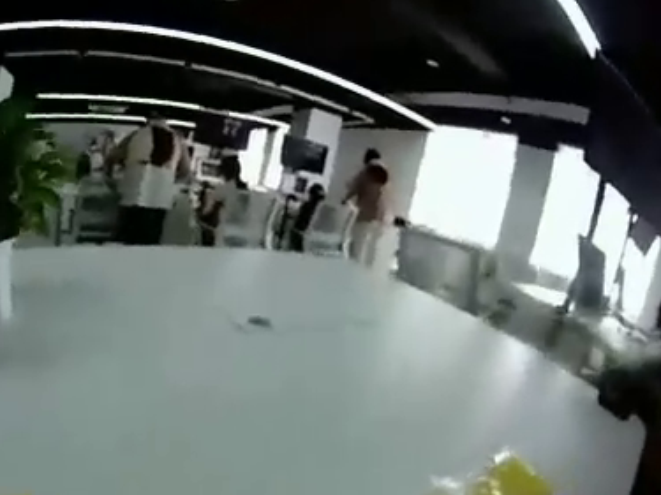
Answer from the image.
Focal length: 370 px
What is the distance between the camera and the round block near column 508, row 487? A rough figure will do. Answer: 26 cm.
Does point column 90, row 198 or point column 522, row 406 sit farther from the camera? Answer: Point column 90, row 198.
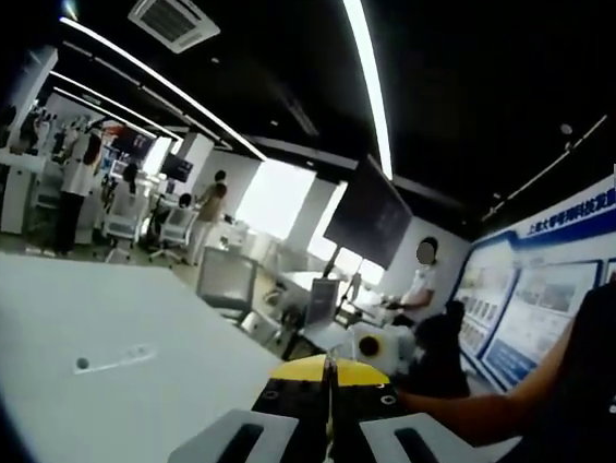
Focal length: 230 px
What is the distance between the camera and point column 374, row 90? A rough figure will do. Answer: 155 cm.
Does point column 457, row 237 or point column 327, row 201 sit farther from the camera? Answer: Point column 327, row 201.
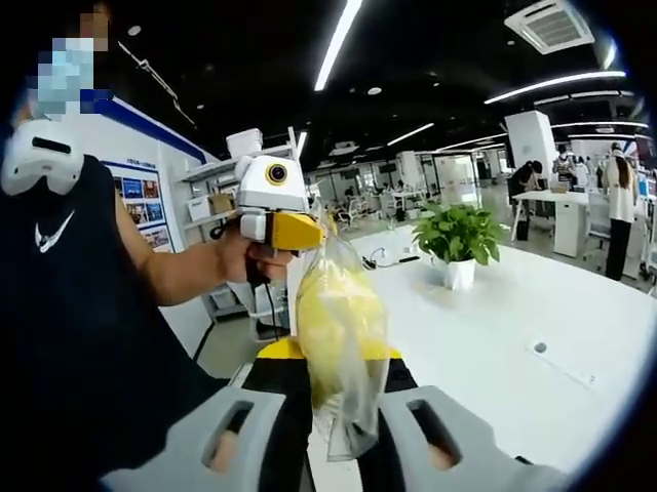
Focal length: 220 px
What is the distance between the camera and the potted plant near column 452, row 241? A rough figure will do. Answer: 61 cm.
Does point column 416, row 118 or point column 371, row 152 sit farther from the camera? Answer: Point column 371, row 152.
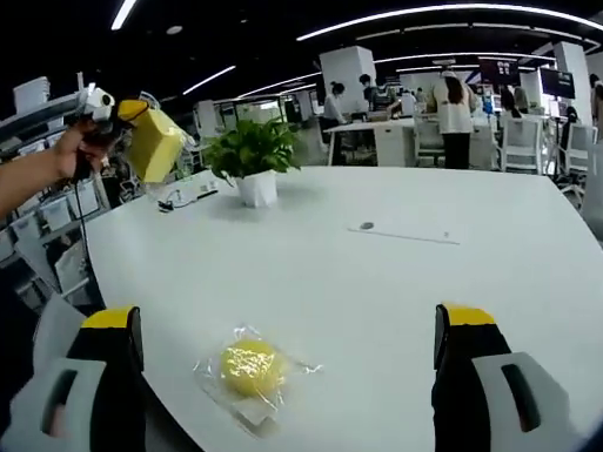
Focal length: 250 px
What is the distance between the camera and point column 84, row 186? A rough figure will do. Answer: 153 cm.
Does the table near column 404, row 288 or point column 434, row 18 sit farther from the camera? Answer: Point column 434, row 18.
